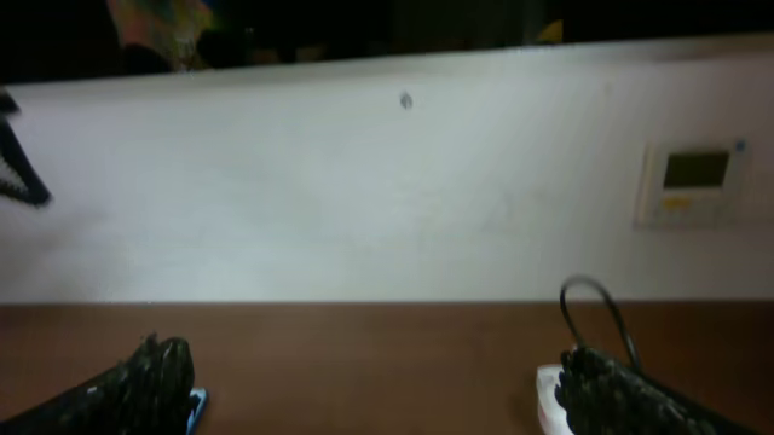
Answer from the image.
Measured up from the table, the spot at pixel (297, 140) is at 282 millimeters.
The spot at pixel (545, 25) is 416 millimeters above the table.
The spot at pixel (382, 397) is 0 millimeters above the table.
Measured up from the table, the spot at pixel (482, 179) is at 211 millimeters.
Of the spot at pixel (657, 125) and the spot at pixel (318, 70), the spot at pixel (657, 125) is lower.
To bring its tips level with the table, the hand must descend 305 millimeters.
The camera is 371 millimeters above the table.
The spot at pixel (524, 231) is 127 millimeters above the table.
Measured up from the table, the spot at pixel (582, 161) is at 234 millimeters.
